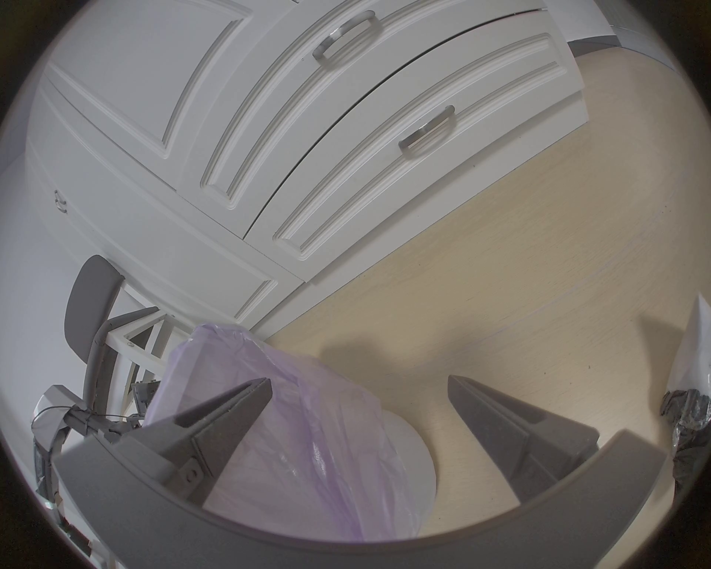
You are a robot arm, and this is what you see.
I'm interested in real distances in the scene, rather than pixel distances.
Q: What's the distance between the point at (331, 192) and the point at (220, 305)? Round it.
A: 0.51 m
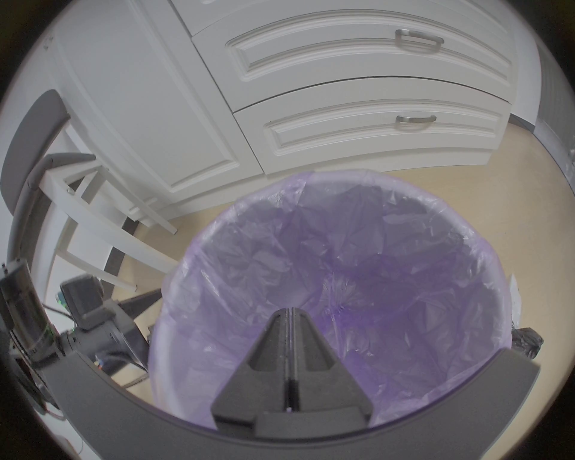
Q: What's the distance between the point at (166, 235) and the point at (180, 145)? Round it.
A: 0.43 m
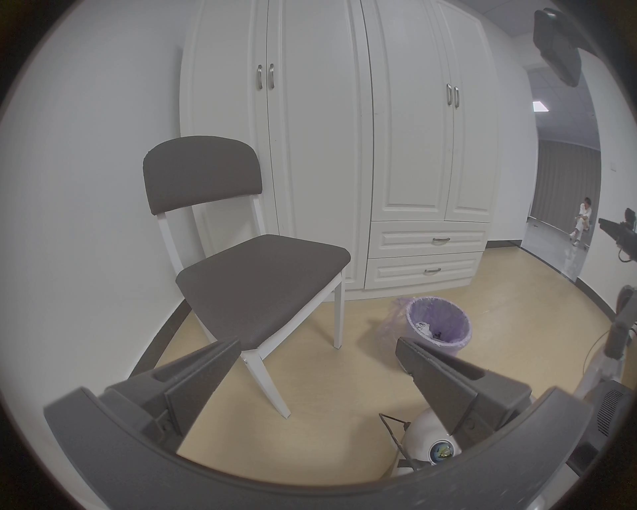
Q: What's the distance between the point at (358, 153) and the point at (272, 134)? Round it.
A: 0.34 m
